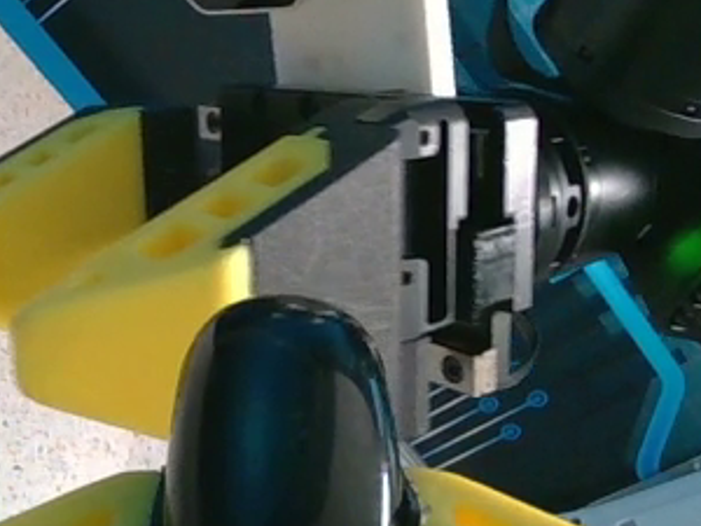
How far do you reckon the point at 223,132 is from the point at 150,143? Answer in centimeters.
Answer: 1.7 cm
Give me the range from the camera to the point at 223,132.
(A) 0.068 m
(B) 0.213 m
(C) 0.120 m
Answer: B
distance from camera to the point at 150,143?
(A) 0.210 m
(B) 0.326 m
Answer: A
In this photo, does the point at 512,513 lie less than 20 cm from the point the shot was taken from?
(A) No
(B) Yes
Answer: B
